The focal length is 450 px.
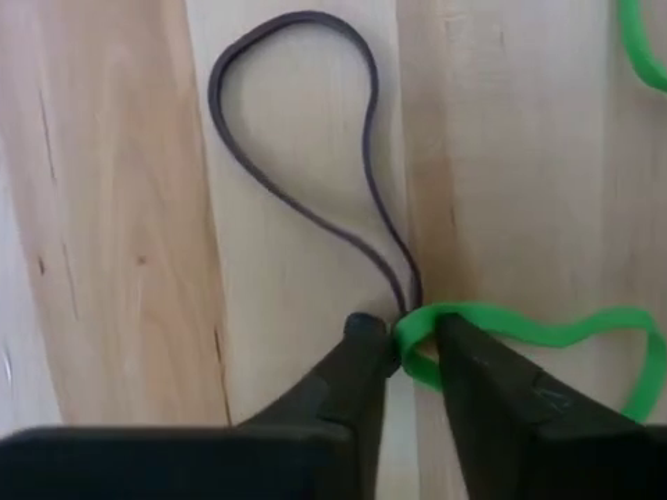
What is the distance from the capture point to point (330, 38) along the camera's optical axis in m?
0.097

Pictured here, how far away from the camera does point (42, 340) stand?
0.367 feet

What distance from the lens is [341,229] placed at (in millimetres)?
105

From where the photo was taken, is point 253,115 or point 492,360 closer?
point 492,360

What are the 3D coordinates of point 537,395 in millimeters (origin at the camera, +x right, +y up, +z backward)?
(30, -21, -63)

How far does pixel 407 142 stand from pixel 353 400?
60 millimetres

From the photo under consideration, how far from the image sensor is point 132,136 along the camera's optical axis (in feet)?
0.335

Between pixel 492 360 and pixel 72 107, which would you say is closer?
pixel 492 360

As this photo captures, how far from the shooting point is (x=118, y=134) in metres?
0.102

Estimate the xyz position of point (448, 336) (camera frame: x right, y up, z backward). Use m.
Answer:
(0.024, -0.018, -0.091)

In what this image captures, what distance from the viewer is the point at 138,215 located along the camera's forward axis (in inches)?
4.16

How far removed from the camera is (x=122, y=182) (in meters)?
0.104

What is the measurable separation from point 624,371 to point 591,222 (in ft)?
0.136

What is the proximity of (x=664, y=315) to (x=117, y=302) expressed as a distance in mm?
136

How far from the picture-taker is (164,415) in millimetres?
115

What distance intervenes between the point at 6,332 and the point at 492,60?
0.128m

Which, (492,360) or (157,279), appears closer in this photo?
(492,360)
